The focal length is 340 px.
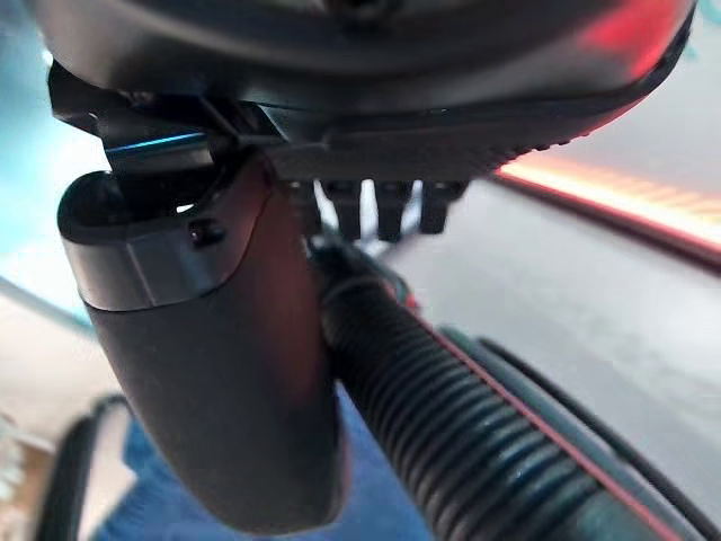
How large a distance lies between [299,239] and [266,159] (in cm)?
1.8

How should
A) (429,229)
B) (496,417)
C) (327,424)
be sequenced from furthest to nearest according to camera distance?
(429,229), (327,424), (496,417)

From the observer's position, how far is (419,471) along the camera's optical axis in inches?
2.43

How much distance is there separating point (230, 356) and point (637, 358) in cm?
80.3

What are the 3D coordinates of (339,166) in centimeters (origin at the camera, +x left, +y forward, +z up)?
(0.4, 7.2, 2.4)

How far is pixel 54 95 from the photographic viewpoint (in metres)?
0.052

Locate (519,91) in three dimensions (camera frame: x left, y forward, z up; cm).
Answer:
(-2.3, 5.0, 2.8)

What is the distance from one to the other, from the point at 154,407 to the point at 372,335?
0.157 ft

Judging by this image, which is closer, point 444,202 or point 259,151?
point 259,151

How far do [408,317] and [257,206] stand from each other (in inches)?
1.79

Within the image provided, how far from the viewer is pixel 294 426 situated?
0.078m

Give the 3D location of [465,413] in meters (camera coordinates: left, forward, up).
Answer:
(-0.020, 0.064, -0.025)

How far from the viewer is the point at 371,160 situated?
0.227ft

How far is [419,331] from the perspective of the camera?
8.2 cm

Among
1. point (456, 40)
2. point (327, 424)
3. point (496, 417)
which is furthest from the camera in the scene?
point (327, 424)

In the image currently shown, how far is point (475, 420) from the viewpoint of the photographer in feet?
0.205

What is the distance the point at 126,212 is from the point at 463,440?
2.82 inches

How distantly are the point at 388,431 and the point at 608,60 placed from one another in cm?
7.2

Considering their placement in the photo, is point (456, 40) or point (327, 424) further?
point (327, 424)

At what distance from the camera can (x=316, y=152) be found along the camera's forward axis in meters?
0.065

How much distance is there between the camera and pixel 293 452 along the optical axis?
0.080 m

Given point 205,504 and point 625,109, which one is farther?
point 205,504

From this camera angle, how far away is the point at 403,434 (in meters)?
0.067
